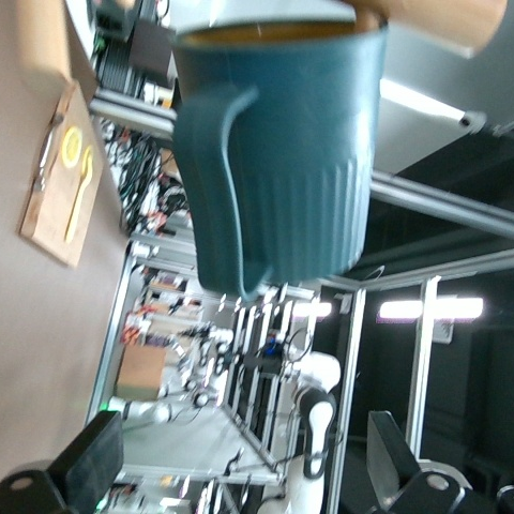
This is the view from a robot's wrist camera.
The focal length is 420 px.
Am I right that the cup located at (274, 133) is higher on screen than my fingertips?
Yes
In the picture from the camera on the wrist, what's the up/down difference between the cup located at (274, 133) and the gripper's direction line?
Up by 11.2 centimetres
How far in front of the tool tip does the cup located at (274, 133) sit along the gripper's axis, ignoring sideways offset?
Approx. 0.7 centimetres
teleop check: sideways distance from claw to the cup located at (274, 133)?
Right by 1.0 centimetres
